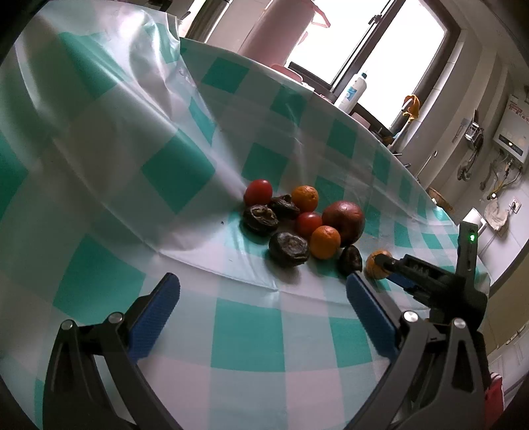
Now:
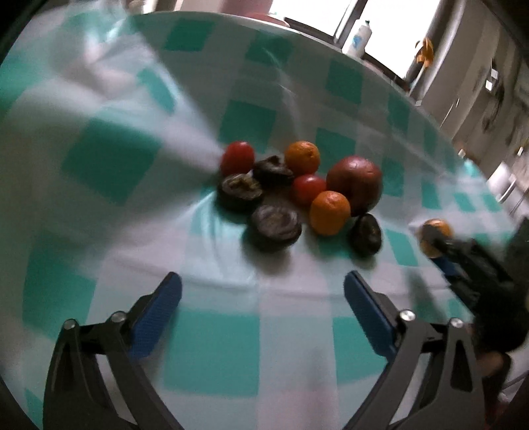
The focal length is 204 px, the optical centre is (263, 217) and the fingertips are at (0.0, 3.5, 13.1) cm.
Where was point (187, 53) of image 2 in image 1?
[224, 93]
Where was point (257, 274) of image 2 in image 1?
[276, 282]
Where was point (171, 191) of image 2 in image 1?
[209, 210]
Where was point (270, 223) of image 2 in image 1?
[289, 245]
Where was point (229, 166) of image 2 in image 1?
[252, 198]
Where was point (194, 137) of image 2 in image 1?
[227, 169]
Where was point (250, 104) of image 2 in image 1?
[269, 149]
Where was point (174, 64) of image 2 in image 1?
[212, 100]
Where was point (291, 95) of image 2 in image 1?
[301, 146]
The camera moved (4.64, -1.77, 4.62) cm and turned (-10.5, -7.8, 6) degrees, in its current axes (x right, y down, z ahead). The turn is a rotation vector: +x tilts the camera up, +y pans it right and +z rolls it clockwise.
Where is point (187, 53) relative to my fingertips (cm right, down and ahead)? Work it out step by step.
In image 1: (224, 93)
Lens distortion: too large to triangulate
Depth: about 17.5 cm
Right of the camera: about -9.2 cm
Down from the camera: about -19.9 cm
From the fingertips = (right, down, depth) - fingertips = (-9.2, -19.9, 17.5) - (0.0, 3.5, 13.1) = (-9.2, -23.4, 4.4) cm
Between the fingers? no
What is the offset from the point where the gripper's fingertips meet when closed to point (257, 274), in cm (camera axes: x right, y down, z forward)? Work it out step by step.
In image 1: (276, 282)
Lens distortion: small
With the camera's turn undone = (276, 282) rotated by (10.5, 7.8, -6) degrees = (308, 240)
Shift in x = 308 - 257 = 51 px
Pixels from centre = 308 - 263 = 45 px
Depth = (focal length * move right - pixels from centre * move ahead) / shift = (204 * 4.64 - 45 * 4.62) / 51 = (946.56 - 207.9) / 51 = 738.66 / 51 = 14.5 cm
Right of the camera: about -0.4 cm
Down from the camera: about 4.2 cm
From the fingertips = (right, down, depth) - fingertips = (-0.4, 4.2, 14.5) - (0.0, 3.5, 13.1) = (-0.4, 0.7, 1.4) cm
Between the fingers? maybe
